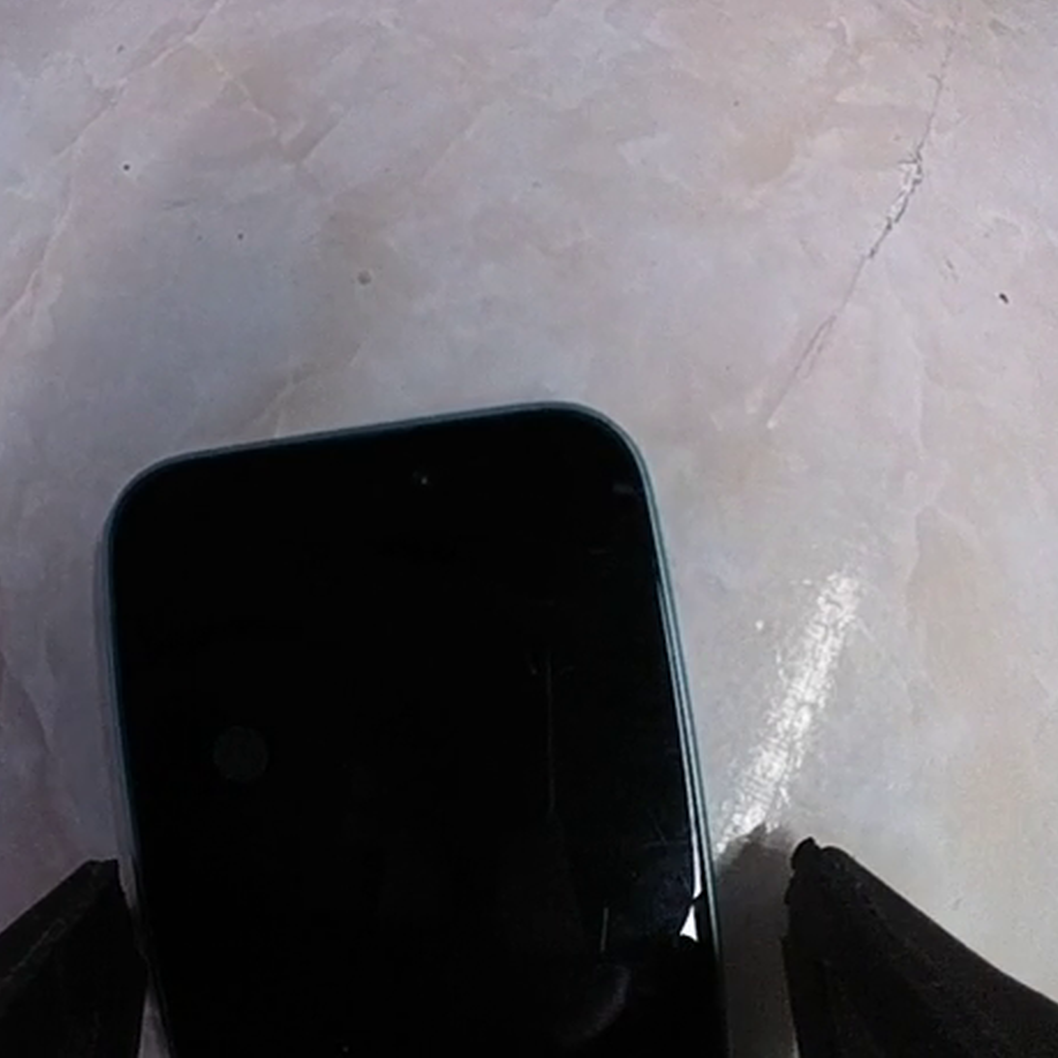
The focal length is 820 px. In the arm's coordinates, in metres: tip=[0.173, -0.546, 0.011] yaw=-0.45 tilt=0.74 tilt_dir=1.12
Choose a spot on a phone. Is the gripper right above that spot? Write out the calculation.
Phone: at (411, 771)
Spot straight below the gripper: (461, 908)
Offset right in the image: about -0.006 m
Offset up in the image: about 0.018 m
Image right, in the arm's axes = (cos(yaw), sin(yaw)) = (cos(-0.45), sin(-0.45)) = (0.900, -0.435)
Image up, in the arm's axes = (-sin(yaw), cos(yaw)) = (0.435, 0.900)
Move = offset right * image right + offset up * image up = -0.006 * (0.900, -0.435) + 0.018 * (0.435, 0.900) = (0.002, 0.019) m
New position = tip + move = (0.173, -0.546) + (0.002, 0.019) = (0.175, -0.527) m
Distance to move = sqrt(0.002^2 + 0.019^2) = 0.019 m
Lined up (within 0.02 m)? 0.019 < 0.02, so yes
